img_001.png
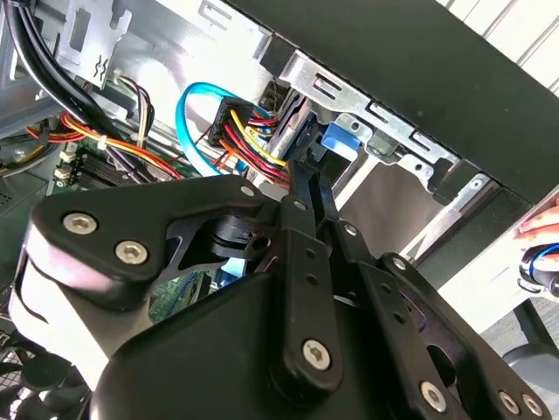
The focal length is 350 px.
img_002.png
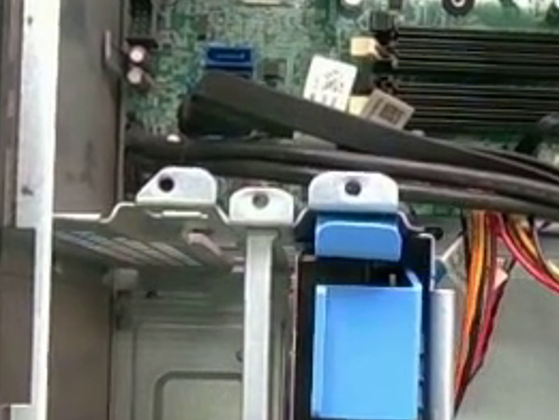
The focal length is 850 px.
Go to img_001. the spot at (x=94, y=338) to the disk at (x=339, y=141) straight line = 12 centimeters
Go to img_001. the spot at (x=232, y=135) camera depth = 16 centimeters
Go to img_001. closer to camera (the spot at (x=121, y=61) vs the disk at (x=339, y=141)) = the disk at (x=339, y=141)
